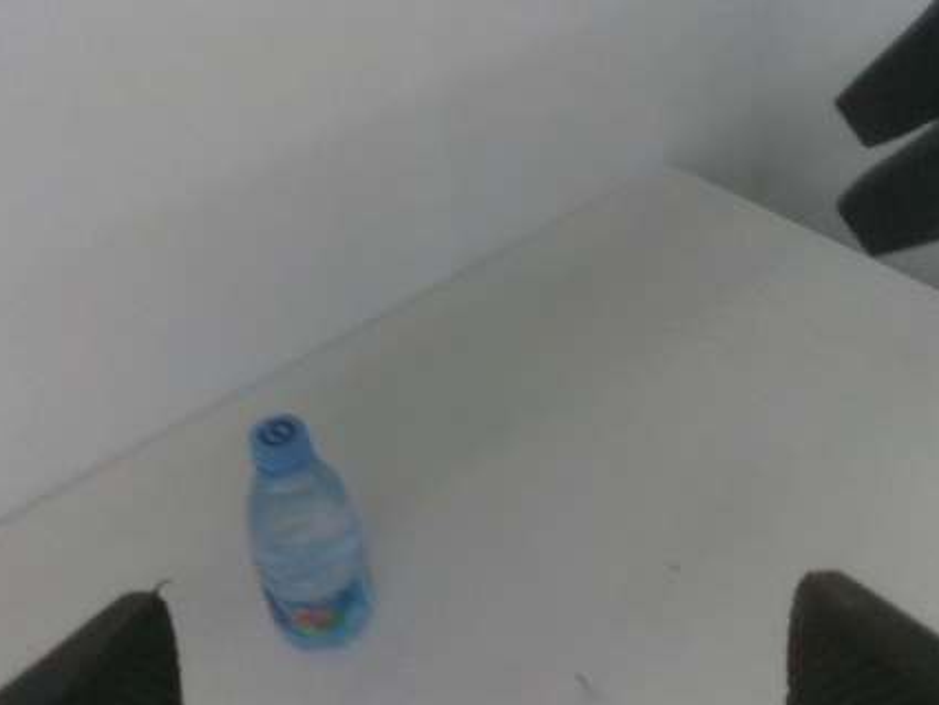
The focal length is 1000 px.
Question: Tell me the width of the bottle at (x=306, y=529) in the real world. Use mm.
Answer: 62mm

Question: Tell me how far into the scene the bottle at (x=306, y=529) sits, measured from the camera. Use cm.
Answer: 53.9cm

